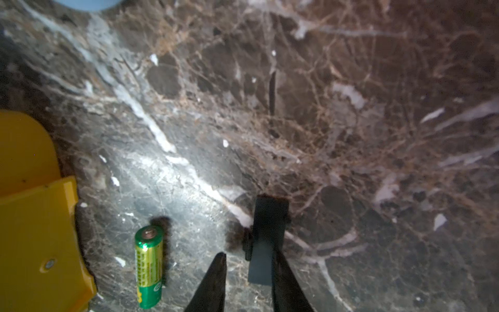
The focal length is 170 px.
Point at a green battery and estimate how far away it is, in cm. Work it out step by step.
Position in the image: (149, 266)
Opposite edges: (136, 266), (162, 267)
Size in pixels = sqrt((162 - 136)**2 + (267 - 266)**2) = 26 px
Real size ~ 1.4 cm
Distance from the camera = focal length * real size / size in pixels = 170 * 1.4 / 26 = 9.2 cm
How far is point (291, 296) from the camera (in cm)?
6.5
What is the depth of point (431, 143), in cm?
7.6
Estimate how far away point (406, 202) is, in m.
0.08
